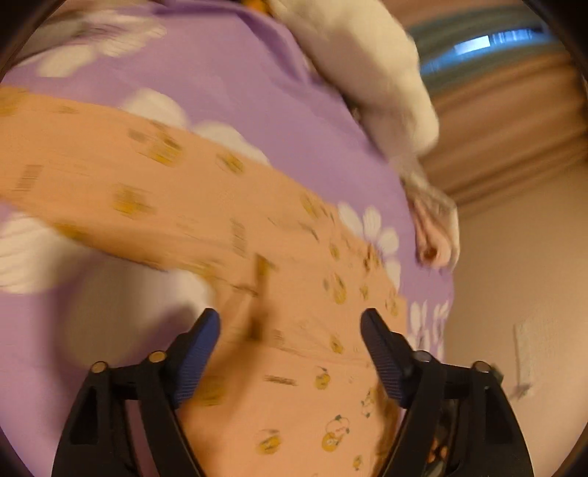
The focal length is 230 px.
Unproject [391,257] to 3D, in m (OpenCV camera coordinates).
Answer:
(0.198, 0.011, 0.427)

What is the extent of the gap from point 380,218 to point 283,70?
32.9cm

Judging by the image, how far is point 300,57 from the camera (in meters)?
0.28

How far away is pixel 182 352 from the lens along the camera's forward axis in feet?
0.25

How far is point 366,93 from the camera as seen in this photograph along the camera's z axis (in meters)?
0.33

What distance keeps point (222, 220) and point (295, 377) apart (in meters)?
0.14

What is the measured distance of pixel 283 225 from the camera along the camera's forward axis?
218 millimetres

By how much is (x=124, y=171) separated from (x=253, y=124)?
174mm

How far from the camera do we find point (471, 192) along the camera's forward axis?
1.14m

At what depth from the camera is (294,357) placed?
17.8 cm

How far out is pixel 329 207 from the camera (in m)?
0.30

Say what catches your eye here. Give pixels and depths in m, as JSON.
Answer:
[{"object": "garment", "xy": [228, 228], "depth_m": 0.167}]

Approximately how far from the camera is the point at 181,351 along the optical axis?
0.253ft

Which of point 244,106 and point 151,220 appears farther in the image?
point 244,106

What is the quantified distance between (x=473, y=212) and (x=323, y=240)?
158.9 centimetres

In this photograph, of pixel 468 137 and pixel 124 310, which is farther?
pixel 468 137

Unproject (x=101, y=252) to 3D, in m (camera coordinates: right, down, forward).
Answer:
(-0.114, 0.001, 0.099)

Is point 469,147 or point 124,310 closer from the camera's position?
point 124,310
